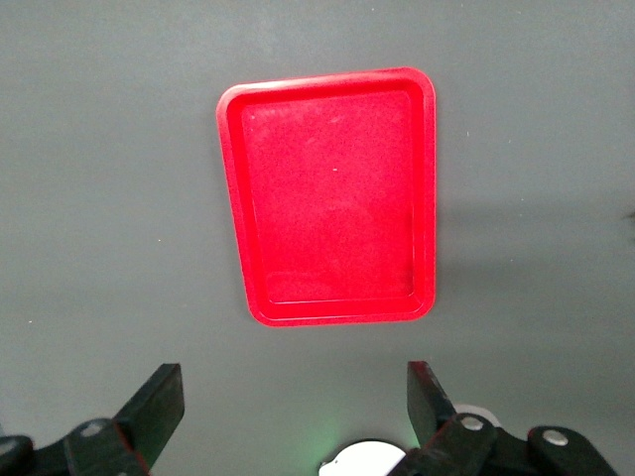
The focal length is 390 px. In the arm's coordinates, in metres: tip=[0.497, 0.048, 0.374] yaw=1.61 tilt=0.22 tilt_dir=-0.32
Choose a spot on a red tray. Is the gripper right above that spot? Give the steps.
Red tray: at (332, 197)
Going straight down, the gripper lands at: (333, 207)
Offset right in the picture: about -0.001 m
Offset up in the picture: about 0.013 m
Picture right, in the arm's axes = (cos(yaw), sin(yaw)) = (cos(1.61), sin(1.61)) = (-0.039, 0.999)
Picture up, in the arm's axes = (-sin(yaw), cos(yaw)) = (-0.999, -0.039)
Move = offset right * picture right + offset up * picture up = -0.001 * (-0.039, 0.999) + 0.013 * (-0.999, -0.039) = (-0.013, -0.002) m
Target = tip + move = (0.497, 0.048) + (-0.013, -0.002) = (0.484, 0.046) m
Distance to move = sqrt((-0.013)^2 + (-0.002)^2) = 0.013 m
Lined up (within 0.02 m)? 0.013 < 0.02, so yes
